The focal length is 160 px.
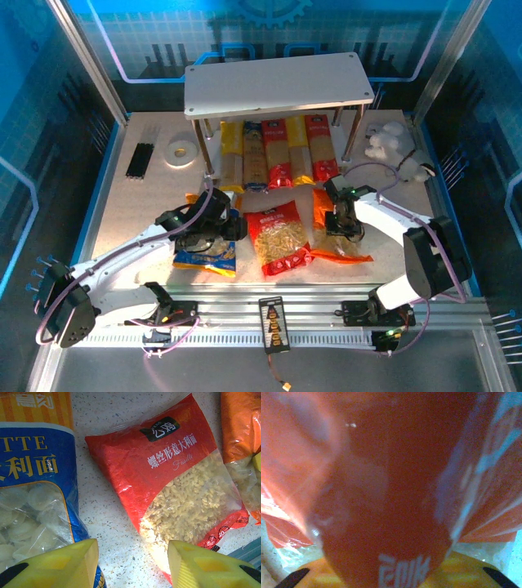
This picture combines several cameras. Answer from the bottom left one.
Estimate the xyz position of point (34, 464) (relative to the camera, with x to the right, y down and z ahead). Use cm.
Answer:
(-7.4, -1.9, 12.1)

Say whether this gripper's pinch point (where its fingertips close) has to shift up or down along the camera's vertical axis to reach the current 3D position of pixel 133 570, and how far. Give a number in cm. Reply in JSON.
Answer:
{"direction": "down", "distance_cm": 7.4}

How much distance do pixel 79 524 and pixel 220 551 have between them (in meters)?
0.252

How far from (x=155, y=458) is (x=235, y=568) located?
0.132m

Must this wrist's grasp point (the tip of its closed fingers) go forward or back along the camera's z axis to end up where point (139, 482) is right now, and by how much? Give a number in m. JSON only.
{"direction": "forward", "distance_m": 0.078}

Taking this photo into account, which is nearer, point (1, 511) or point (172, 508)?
point (1, 511)

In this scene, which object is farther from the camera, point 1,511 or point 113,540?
point 113,540

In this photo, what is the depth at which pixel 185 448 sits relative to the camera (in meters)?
0.186

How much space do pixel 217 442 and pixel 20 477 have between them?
0.293 meters

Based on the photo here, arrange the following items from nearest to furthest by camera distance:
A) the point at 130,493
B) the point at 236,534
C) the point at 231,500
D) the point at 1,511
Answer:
the point at 1,511 → the point at 130,493 → the point at 231,500 → the point at 236,534

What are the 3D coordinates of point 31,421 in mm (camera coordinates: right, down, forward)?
(-79, -55, 126)

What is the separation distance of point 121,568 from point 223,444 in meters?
0.261

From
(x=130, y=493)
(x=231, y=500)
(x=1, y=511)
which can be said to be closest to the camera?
(x=1, y=511)

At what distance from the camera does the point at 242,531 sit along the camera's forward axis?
293mm

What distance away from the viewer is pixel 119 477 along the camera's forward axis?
0.560 feet

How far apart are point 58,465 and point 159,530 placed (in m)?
0.128

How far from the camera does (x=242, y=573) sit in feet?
0.184

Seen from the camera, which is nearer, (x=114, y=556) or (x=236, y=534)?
(x=114, y=556)

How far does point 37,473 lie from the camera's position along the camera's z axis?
12.1 cm

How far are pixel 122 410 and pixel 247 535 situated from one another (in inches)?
12.38

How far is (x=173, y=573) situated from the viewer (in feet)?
0.266

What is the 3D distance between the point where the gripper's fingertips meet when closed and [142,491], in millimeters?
87

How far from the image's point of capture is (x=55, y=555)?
70 millimetres

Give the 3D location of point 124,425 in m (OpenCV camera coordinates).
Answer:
(-0.007, -0.086, 0.212)

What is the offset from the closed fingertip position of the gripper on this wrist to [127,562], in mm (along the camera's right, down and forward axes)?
(-6, 61, 115)

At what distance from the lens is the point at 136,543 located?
21.4 cm

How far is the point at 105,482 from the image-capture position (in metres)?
0.200
